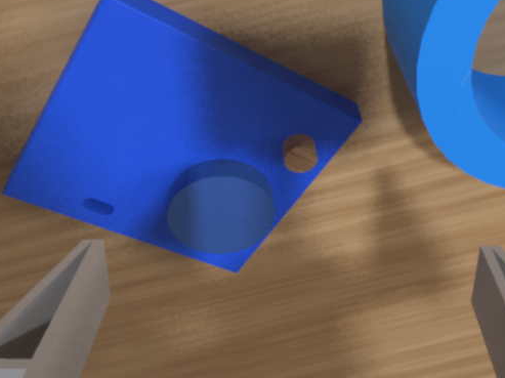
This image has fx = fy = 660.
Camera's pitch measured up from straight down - 42°
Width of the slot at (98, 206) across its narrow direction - 0.6 centimeters
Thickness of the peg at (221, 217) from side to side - 4.0 centimeters
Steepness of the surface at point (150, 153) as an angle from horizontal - 0°
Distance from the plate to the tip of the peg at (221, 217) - 1.0 centimeters
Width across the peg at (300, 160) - 1.2 centimeters
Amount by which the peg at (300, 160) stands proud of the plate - 0.8 centimeters
